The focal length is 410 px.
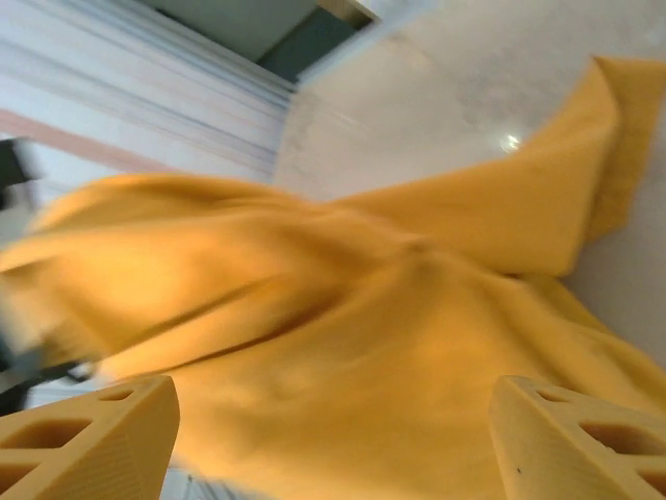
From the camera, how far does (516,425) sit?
0.078 meters

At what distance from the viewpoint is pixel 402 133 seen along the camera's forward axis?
50.3 cm

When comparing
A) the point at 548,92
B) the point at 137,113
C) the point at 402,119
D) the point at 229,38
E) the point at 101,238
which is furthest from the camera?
the point at 229,38

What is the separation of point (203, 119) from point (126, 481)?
813mm

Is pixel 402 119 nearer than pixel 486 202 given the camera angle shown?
No

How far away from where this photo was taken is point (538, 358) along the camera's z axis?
0.685ft

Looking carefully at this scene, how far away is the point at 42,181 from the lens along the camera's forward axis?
65.9 cm

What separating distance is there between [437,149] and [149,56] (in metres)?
0.588

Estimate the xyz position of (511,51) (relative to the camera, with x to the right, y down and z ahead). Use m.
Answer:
(0.175, -0.189, 0.393)

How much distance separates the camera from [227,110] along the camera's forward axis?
82.4cm

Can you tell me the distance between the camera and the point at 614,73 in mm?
296

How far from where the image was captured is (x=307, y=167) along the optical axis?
2.280ft

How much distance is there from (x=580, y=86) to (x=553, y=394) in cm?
32.4

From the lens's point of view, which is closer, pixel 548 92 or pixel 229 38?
pixel 548 92

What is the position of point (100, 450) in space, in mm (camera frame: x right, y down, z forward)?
(-35, 31, 62)

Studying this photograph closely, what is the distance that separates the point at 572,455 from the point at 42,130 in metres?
0.812

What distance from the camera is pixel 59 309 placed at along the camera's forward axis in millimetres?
150

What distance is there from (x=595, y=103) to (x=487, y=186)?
11.4cm

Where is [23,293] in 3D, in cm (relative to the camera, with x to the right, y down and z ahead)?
(-11.3, 1.7, 14.9)

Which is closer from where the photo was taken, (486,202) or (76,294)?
(76,294)

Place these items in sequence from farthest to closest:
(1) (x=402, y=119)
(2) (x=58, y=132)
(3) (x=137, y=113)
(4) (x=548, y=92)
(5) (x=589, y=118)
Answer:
(3) (x=137, y=113) > (2) (x=58, y=132) > (1) (x=402, y=119) > (4) (x=548, y=92) > (5) (x=589, y=118)

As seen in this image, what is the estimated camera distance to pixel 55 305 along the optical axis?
150 mm

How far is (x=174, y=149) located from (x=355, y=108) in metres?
0.370
